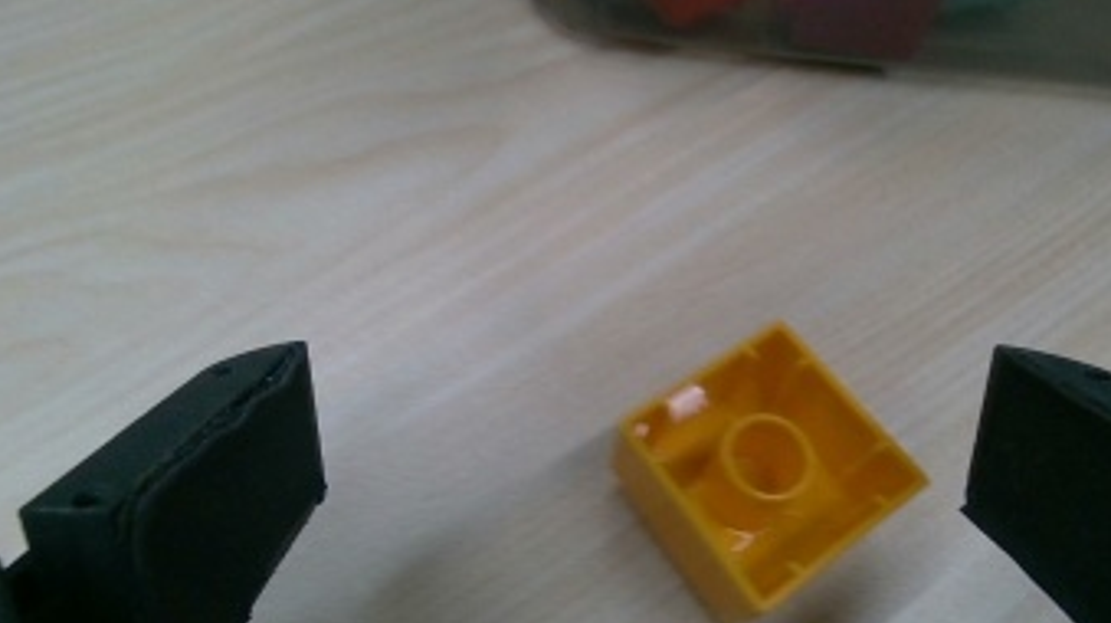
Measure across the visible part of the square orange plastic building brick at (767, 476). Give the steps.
Actual span ≈ 3.3 cm
Opposite edges: (694, 379), (832, 562)
Span in the image = √((832 - 694)² + (562 - 379)²) = 229 px
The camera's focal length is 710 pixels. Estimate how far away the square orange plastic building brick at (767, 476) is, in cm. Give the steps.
Depth = focal length · actual span / span in the image = 710 · 3.3 / 229 = 10.2 cm
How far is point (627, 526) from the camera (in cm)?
11.8
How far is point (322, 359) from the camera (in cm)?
13.1
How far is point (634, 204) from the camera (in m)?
0.151
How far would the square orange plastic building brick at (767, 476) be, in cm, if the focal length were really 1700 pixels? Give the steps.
Depth = focal length · actual span / span in the image = 1700 · 3.3 / 229 = 24.5 cm
